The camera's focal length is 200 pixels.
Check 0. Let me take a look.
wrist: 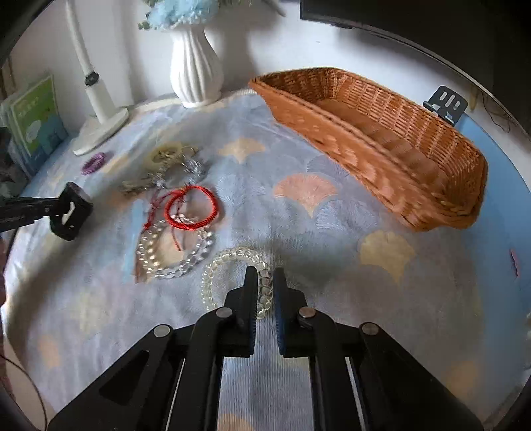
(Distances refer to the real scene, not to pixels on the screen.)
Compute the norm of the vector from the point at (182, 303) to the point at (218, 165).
144 mm

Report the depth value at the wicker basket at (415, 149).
214 mm

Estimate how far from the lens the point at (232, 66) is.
326 mm

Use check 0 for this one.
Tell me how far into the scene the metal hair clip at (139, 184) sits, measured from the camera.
200 mm

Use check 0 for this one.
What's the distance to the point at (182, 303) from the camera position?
128 mm

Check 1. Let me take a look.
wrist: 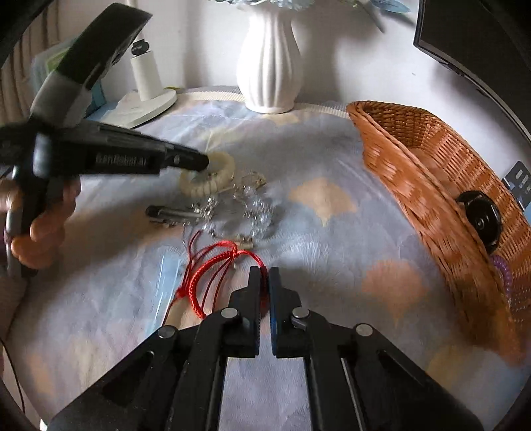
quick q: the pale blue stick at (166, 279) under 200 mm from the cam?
yes

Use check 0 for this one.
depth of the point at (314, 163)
208 mm

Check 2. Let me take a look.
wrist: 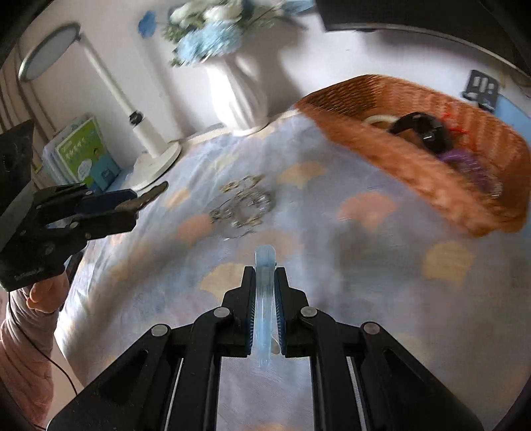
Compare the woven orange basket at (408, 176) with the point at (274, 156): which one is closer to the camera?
the woven orange basket at (408, 176)

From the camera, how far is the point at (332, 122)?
181 mm

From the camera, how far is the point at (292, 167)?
251 mm

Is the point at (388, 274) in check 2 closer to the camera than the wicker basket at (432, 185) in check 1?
no

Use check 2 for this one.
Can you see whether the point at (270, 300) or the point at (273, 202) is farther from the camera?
the point at (273, 202)

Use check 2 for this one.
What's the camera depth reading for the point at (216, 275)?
184 mm

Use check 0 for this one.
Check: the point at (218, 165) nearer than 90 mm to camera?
no

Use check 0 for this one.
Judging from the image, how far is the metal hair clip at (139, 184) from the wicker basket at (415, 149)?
355 mm

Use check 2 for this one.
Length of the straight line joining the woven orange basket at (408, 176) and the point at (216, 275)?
206 mm

